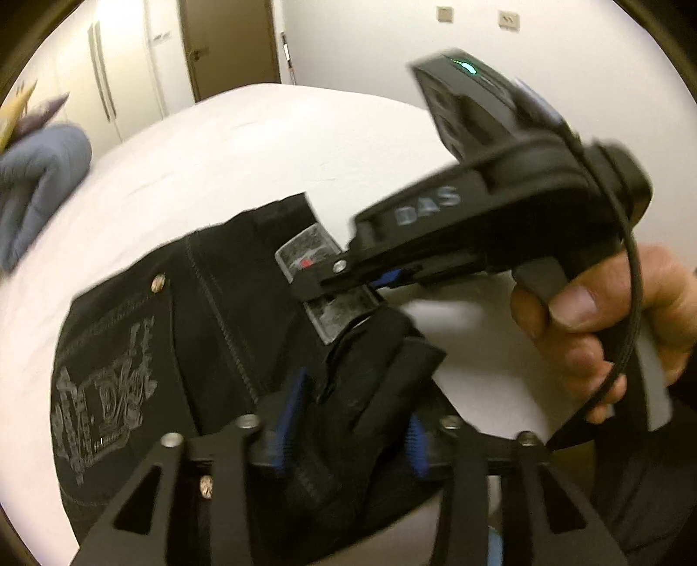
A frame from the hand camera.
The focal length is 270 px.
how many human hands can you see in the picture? there's one hand, over on the right side.
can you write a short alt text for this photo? a hand-held gripper marked das pinches a black garment on a white surface while another gripper's jaws reach in from the bottom edge.
Depth estimate for the white bed near (218,153), please. Round it. Around 36 centimeters.
What's the 3D distance the surface at (299,497) to the surface at (511,353)? Round it. Around 14 centimeters.
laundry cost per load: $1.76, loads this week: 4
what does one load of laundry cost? $1.76 per load
How far is the surface at (486,402) from the white bed near (218,153)? Round it. Around 48 centimeters.
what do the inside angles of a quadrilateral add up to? they always add up to 360 degrees.
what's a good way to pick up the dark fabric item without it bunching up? grip it at two spread-out spots along an edge and lift slowly so the cloth hangs flat.
